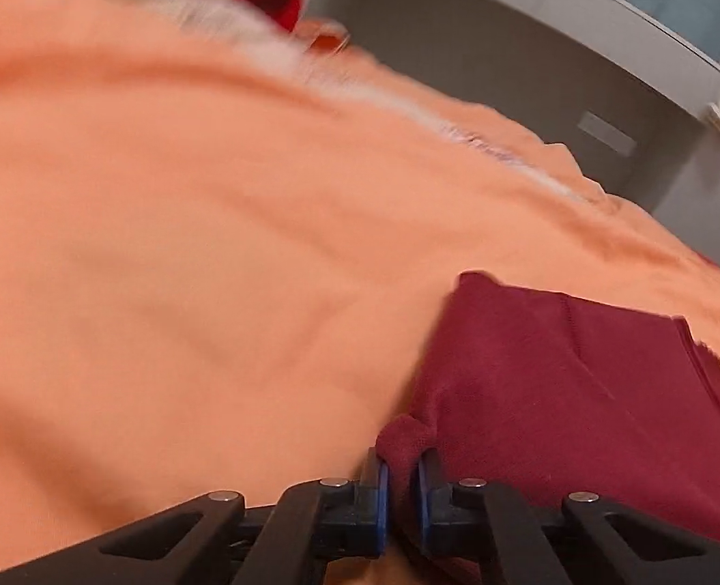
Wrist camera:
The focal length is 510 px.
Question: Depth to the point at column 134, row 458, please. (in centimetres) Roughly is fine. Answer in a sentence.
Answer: The point at column 134, row 458 appears at a camera distance of 11 centimetres.

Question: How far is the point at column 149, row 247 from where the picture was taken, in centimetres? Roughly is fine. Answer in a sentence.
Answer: The distance between the lens and the point at column 149, row 247 is 18 centimetres.

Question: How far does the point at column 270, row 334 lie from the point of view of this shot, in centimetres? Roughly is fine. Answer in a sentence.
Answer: The distance from the camera to the point at column 270, row 334 is 17 centimetres.

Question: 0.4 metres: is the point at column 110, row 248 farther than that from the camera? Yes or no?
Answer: no

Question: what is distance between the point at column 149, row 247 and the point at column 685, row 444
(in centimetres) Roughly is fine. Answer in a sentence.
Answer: The point at column 149, row 247 and the point at column 685, row 444 sit about 25 centimetres from each other.

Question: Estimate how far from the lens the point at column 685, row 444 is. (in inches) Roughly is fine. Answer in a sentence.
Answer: The distance from the camera to the point at column 685, row 444 is 8 inches.

